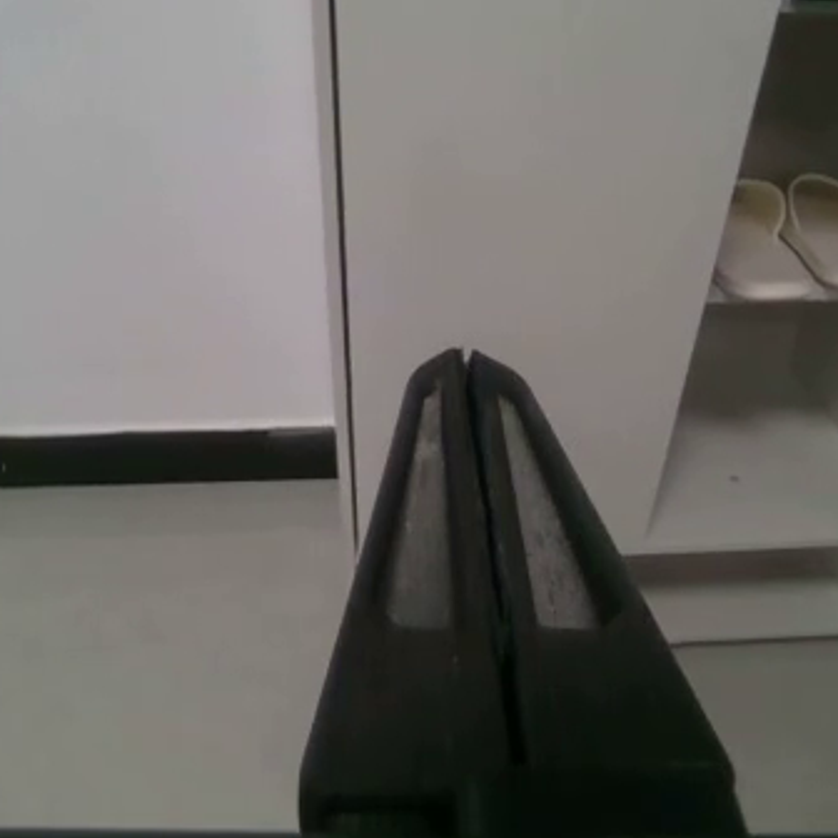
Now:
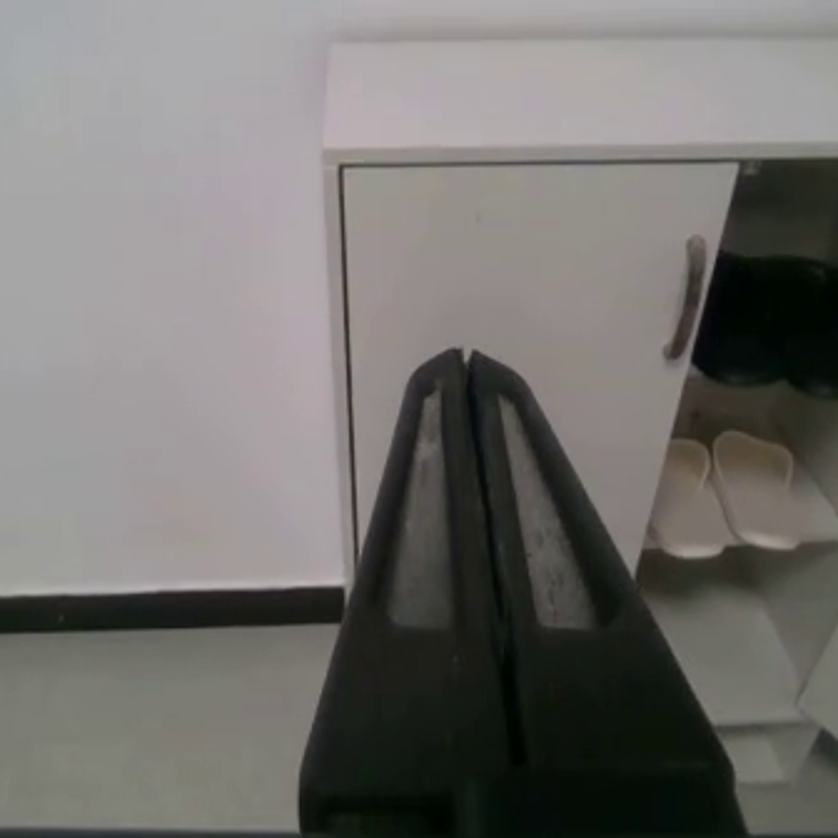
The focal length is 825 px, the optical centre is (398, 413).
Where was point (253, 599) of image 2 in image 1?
[227, 444]
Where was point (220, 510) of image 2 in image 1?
[186, 320]
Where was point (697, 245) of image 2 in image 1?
out of view
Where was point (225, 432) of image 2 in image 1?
[189, 208]
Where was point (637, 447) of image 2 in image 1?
[717, 68]
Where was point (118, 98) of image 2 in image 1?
out of view
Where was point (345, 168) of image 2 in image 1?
out of view
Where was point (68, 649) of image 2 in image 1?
[10, 505]
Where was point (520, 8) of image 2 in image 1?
out of view
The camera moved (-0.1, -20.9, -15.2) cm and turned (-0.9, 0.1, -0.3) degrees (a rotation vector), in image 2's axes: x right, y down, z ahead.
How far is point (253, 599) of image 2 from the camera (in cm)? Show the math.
Match in image 1: (227, 444)
Lens distortion: small
Without the rotation = (227, 444) rotated by (0.9, -0.1, 0.3) degrees = (225, 430)
Parallax in y = 430 - 599 = -169 px
Pixels from centre = 430 - 413 = 17 px
Depth = (focal length × move down - pixels from centre × move ahead) / parallax = (825 × (-20.9) - 17 × (-15.2)) / (-169) = (-17242.5 - (-258.4)) / (-169) = -16984.1 / (-169) = 100.5 cm
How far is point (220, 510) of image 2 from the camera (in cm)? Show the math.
Match in image 1: (186, 320)
Lens distortion: small
Without the rotation = (186, 320) rotated by (0.9, -0.1, 0.3) degrees = (185, 306)
Parallax in y = 306 - 510 = -204 px
Pixels from centre = 306 - 413 = -107 px
Depth = (focal length × move down - pixels from centre × move ahead) / parallax = (825 × (-20.9) - (-107) × (-15.2)) / (-204) = (-17242.5 - 1626.4) / (-204) = -18868.9 / (-204) = 92.5 cm
